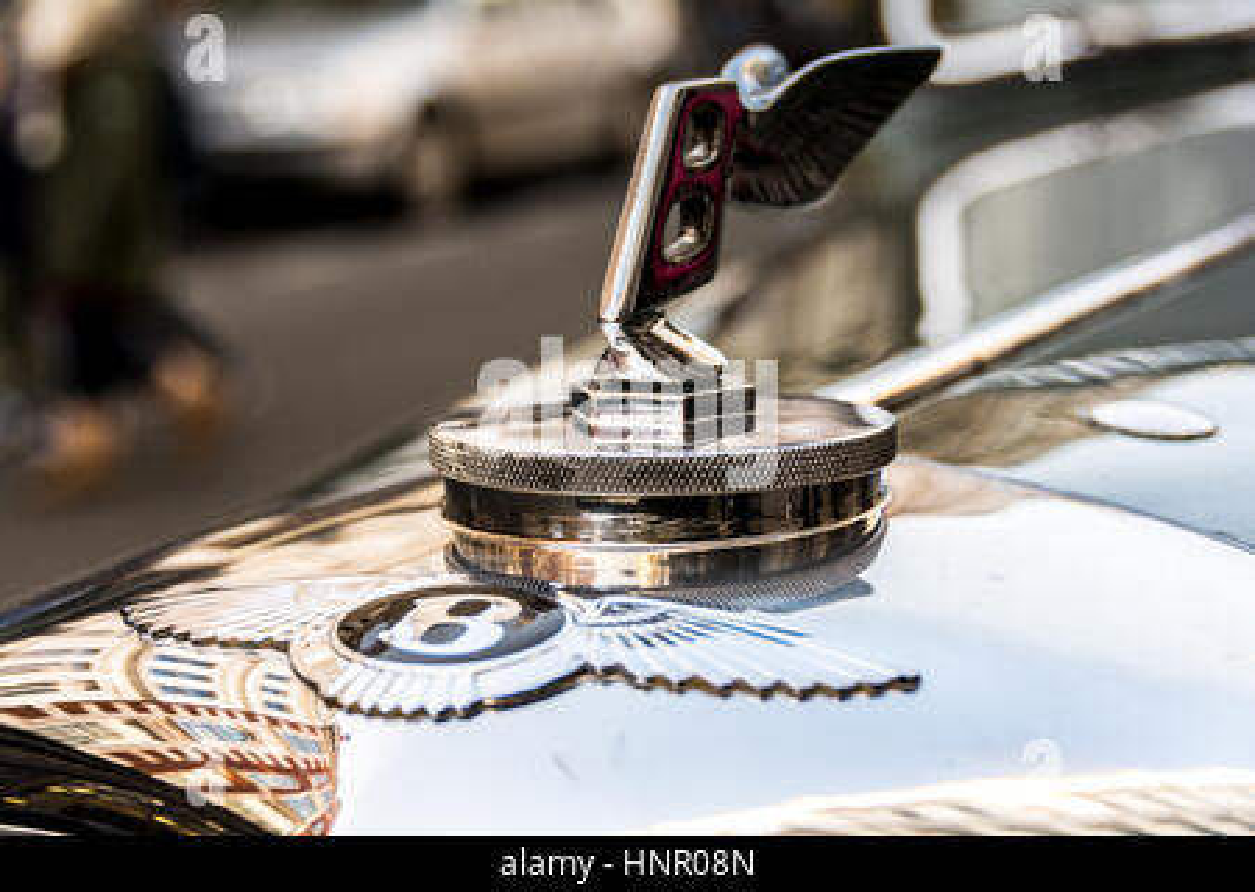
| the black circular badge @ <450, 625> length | 0.045 metres |
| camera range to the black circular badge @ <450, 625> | 0.527 metres |
